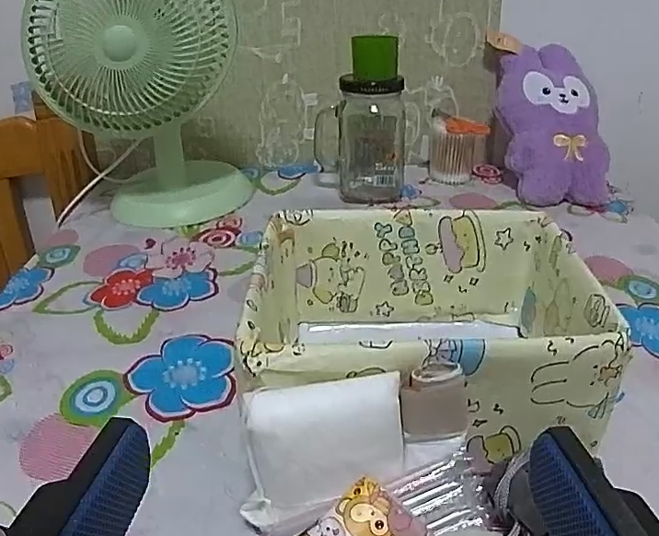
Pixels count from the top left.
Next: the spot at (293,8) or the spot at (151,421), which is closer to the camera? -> the spot at (151,421)
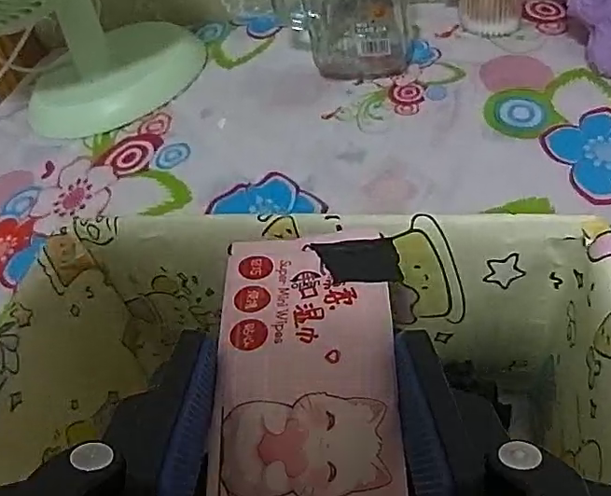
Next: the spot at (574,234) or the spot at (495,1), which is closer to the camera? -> the spot at (574,234)
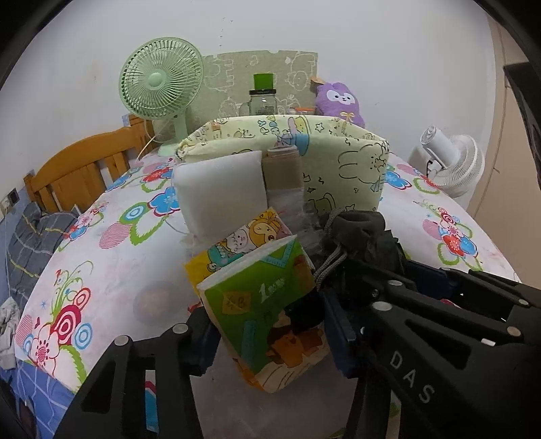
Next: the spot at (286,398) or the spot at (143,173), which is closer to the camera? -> the spot at (286,398)
